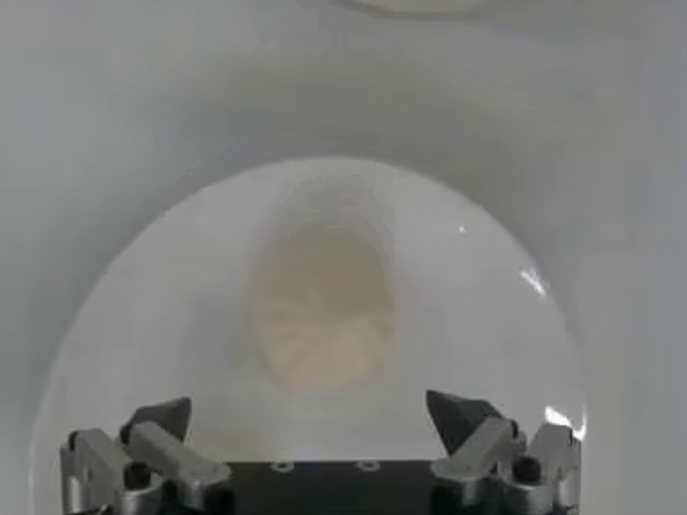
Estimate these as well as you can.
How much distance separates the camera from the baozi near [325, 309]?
Approximately 0.324 m.
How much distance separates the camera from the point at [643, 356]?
Approximately 0.416 m.
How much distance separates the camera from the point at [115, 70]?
Approximately 0.296 m.
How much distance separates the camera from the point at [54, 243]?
Approximately 0.279 m.
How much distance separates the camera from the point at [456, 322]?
Approximately 0.353 m.
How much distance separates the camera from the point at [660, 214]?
Approximately 0.430 m.
